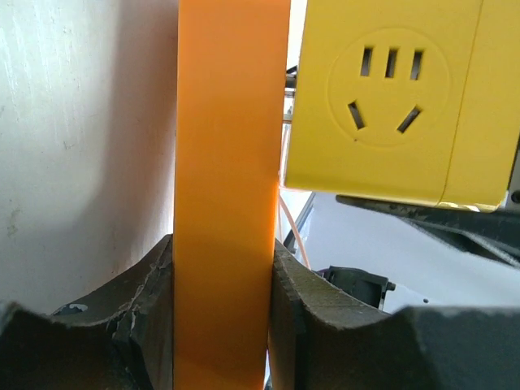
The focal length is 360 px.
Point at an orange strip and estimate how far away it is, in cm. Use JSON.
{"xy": [232, 30], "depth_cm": 10.0}
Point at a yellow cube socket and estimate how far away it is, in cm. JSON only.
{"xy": [416, 67], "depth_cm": 10.2}
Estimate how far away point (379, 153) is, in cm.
10.5
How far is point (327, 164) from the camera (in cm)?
10.7
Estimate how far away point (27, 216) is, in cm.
8.9
